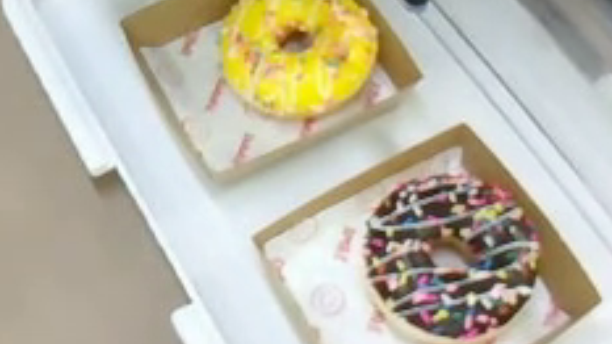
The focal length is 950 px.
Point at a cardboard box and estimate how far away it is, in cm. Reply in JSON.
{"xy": [172, 35], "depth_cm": 60.3}
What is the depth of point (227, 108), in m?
0.575
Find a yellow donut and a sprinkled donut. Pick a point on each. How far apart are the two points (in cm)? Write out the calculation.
Yellow donut: pixel (300, 43), depth ~ 56.5 cm
Sprinkled donut: pixel (439, 305), depth ~ 46.3 cm
Difference across the image ~ 15.3 cm
Depth difference = 56.5 - 46.3 = 10.2 cm
Distance = sqrt(difference across the image**2 + depth difference**2) = sqrt(15.3**2 + 10.2**2) = 18.4 cm
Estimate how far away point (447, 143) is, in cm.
52.0
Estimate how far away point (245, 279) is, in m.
0.514
